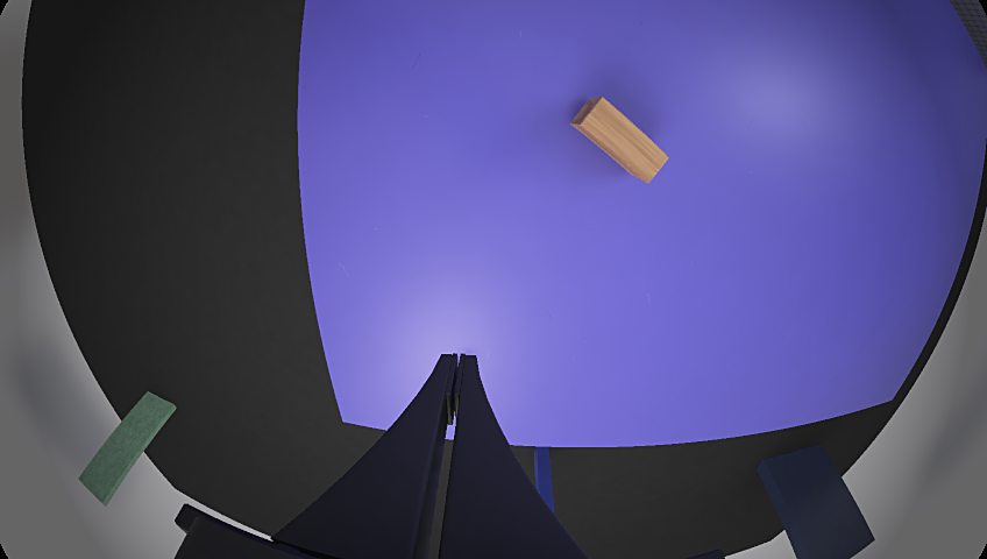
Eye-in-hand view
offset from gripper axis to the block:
Right by 11 cm, then up by 7 cm
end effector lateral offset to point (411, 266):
Left by 8 cm
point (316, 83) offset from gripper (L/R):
Left by 17 cm
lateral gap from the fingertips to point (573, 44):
Right by 8 cm
